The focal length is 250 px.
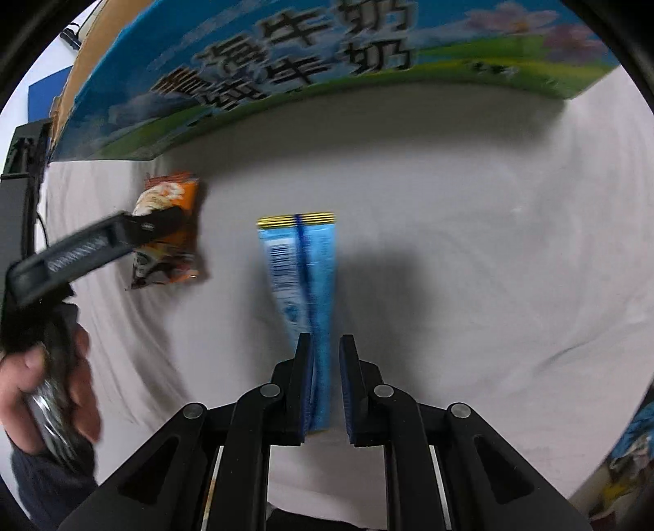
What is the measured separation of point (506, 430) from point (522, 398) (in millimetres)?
37

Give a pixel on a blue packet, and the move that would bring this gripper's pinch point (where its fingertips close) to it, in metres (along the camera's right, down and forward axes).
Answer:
(304, 278), offset (-0.013, -0.036, 0.003)

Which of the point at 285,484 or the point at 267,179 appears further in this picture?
the point at 285,484

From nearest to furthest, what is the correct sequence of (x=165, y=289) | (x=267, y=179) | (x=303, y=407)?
(x=303, y=407) → (x=267, y=179) → (x=165, y=289)

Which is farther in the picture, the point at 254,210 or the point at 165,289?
the point at 165,289

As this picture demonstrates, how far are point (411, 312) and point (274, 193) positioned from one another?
0.119 meters

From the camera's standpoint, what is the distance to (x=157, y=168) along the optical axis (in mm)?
190

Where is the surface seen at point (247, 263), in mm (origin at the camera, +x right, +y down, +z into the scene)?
(-58, -10, 180)

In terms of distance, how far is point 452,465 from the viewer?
4.6 cm

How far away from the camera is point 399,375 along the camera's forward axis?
0.162 meters

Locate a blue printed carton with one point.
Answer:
[310, 61]

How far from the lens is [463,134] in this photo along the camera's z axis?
11.7 cm

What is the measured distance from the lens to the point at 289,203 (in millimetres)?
160

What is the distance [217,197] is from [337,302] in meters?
0.121

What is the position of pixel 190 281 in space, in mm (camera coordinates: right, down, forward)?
(-122, 5, 202)

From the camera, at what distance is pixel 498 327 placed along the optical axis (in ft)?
0.441

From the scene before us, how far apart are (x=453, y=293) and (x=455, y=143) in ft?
0.303

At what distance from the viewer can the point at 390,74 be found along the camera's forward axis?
0.360 ft

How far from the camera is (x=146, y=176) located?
19.7 centimetres
